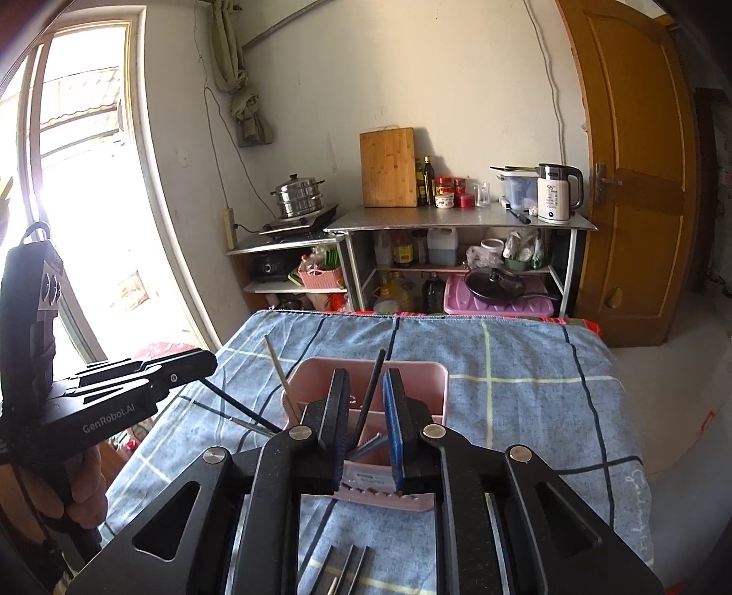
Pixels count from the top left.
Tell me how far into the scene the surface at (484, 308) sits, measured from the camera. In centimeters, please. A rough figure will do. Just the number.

121

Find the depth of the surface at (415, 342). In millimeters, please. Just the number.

486

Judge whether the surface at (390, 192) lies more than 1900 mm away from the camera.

no

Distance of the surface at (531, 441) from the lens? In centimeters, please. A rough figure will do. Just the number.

28

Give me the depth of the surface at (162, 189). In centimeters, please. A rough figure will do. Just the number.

102

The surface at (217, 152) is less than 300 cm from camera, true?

yes

